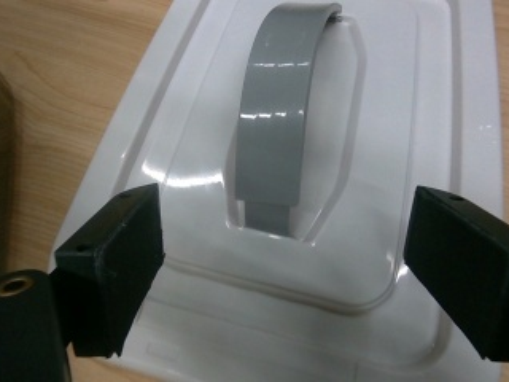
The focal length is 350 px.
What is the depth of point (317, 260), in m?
0.14
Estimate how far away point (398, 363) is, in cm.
11.7
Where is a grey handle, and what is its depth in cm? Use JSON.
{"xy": [279, 120], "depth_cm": 12.1}
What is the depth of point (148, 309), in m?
0.14
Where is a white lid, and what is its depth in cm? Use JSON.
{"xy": [460, 120], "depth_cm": 15.8}
